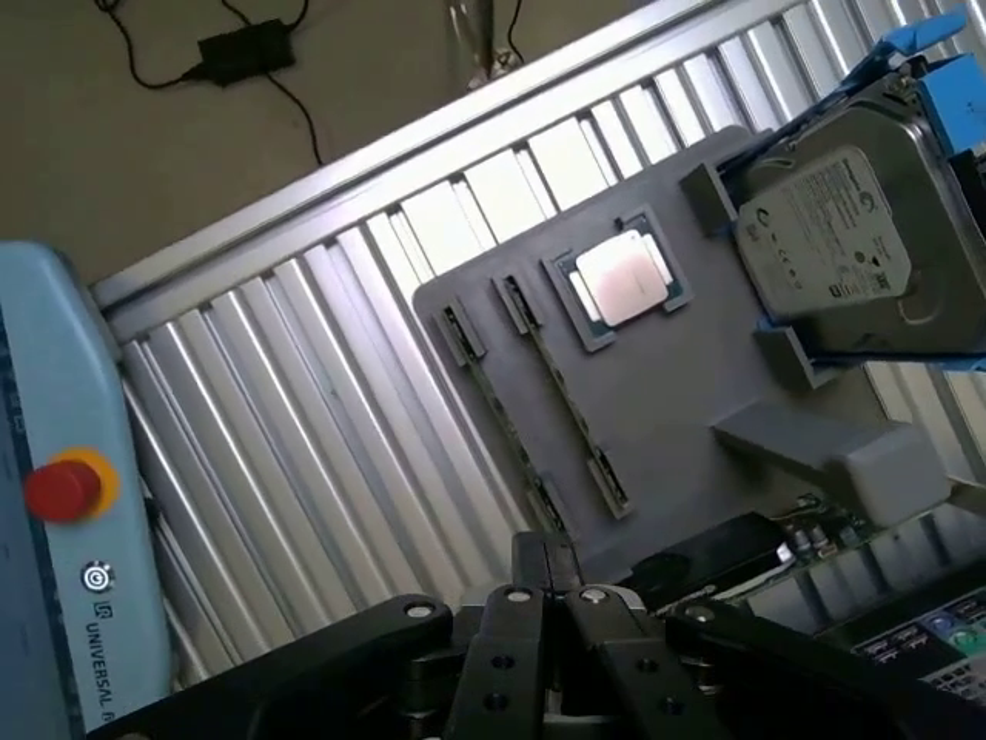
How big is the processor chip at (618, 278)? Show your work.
Real size ≈ 4.9 cm
Edges: (580, 298), (663, 257)
Size in pixels = √((663 - 580)² + (298 - 257)²) = 93 px
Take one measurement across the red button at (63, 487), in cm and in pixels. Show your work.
Real size ≈ 2.9 cm
Edges: (63, 461), (63, 521)
Size in pixels = 521 - 461 = 60 px
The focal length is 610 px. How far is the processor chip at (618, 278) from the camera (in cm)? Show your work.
Depth = focal length · real size / size in pixels = 610 · 4.9 / 93 = 32.1 cm
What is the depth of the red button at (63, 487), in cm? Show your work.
Depth = focal length · real size / size in pixels = 610 · 2.9 / 60 = 29.5 cm
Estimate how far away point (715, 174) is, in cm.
29.5
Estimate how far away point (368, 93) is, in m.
1.153
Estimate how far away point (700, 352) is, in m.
0.337
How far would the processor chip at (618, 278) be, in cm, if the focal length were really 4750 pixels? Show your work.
Depth = focal length · real size / size in pixels = 4750 · 4.9 / 93 = 250.3 cm
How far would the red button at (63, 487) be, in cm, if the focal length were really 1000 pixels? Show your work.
Depth = focal length · real size / size in pixels = 1000 · 2.9 / 60 = 48.3 cm
